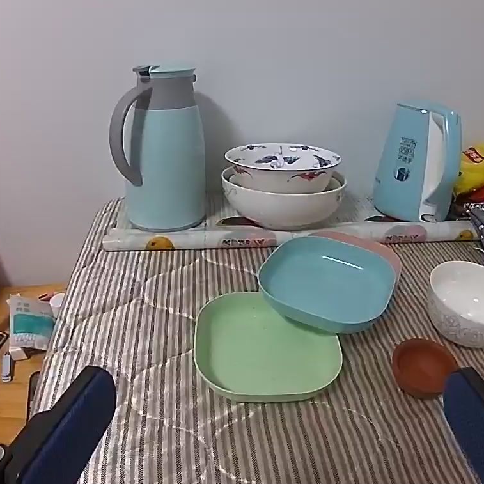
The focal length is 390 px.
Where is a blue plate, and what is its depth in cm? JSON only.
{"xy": [327, 285], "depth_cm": 44.9}
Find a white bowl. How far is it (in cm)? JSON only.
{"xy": [473, 305], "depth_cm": 46.0}
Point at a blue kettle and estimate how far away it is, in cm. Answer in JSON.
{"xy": [420, 163], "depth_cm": 60.3}
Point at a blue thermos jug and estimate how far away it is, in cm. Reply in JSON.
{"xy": [160, 163], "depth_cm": 52.3}
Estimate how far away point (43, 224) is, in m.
0.66
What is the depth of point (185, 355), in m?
0.39
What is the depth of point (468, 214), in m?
0.64
